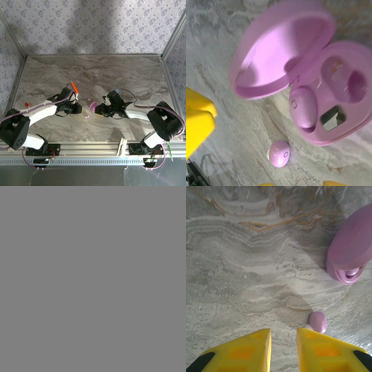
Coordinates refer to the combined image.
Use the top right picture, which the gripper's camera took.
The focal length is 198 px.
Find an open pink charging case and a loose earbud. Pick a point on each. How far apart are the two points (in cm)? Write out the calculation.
Open pink charging case: pixel (346, 91), depth ≈ 8.6 cm
Loose earbud: pixel (279, 153), depth ≈ 14.7 cm
Gap in the image plane ≈ 5.1 cm
Depth gap = 14.7 − 8.6 = 6.1 cm
Distance = √(gap in the image plane² + depth gap²) = √(5.1² + 6.1²) = 8.0 cm
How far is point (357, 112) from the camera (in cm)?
8.4
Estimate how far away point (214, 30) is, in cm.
21.8
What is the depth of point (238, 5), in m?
0.170
